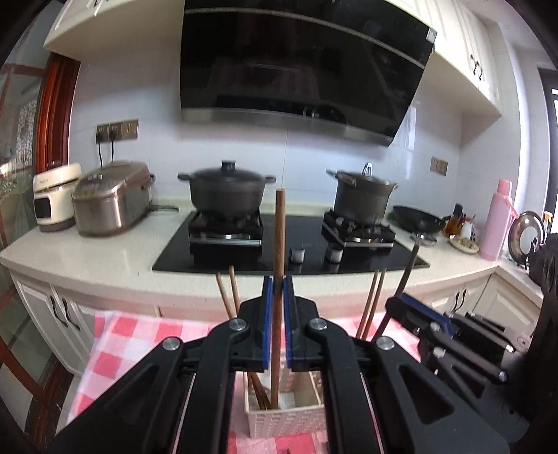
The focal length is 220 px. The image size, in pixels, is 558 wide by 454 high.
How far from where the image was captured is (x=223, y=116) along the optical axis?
2.332 ft

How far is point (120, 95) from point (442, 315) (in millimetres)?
1208

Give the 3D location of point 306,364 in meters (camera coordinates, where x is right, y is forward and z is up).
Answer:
(0.010, 0.064, -0.047)

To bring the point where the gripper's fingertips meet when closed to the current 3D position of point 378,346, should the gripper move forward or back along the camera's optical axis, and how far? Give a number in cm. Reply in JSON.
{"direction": "back", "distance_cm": 6.8}

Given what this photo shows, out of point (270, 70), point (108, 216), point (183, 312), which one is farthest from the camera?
point (270, 70)

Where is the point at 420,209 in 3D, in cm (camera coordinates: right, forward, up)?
(87.2, 111.2, 12.8)

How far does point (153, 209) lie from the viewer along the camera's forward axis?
0.774 metres

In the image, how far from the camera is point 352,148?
0.923 metres

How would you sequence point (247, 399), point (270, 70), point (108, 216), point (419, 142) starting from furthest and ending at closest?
point (419, 142), point (270, 70), point (108, 216), point (247, 399)

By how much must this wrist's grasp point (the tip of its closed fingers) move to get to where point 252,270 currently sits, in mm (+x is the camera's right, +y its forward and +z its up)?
(-58, 353, -57)

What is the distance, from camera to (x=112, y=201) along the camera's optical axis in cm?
50.4

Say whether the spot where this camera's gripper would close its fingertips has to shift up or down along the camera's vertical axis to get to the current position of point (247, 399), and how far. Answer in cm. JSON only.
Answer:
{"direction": "down", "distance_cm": 13.0}

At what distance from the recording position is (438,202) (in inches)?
44.11

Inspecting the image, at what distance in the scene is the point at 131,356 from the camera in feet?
0.957

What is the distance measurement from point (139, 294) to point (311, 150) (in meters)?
0.843

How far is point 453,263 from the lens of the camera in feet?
1.983

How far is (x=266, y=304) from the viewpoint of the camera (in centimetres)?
9.5

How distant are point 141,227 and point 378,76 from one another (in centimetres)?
101.7

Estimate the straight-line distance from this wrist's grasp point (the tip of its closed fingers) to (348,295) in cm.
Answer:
35.9

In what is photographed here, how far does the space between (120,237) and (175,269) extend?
0.976 feet

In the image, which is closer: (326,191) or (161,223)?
(161,223)

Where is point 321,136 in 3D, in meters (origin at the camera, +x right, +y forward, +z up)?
(0.193, 0.884, 0.414)

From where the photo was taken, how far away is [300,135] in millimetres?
868

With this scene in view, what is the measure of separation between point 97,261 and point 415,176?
145.0cm

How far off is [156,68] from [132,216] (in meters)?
0.669

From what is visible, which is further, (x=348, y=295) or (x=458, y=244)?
(x=458, y=244)
